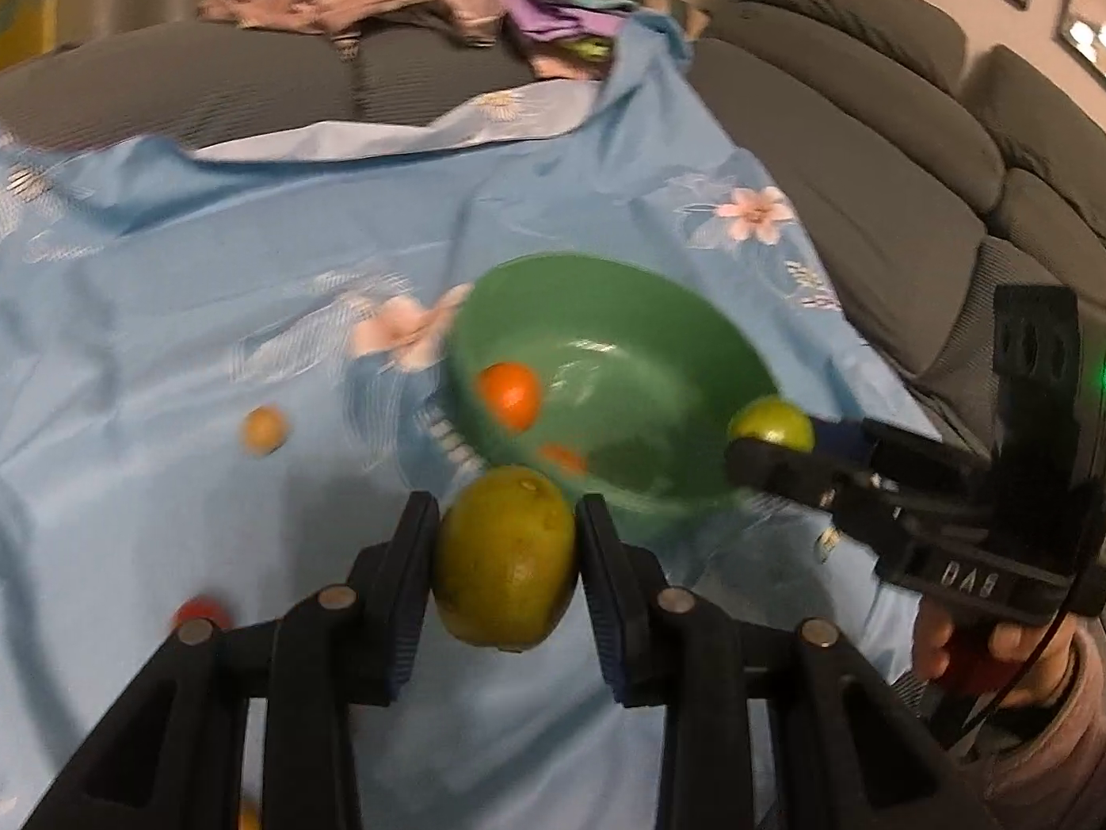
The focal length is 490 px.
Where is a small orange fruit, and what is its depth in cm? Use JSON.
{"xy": [509, 387], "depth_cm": 28.7}
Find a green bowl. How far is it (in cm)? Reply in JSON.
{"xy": [645, 376], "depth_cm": 37.2}
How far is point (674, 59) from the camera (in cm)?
64.7
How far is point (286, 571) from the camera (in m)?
0.217
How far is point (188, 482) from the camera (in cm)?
23.2
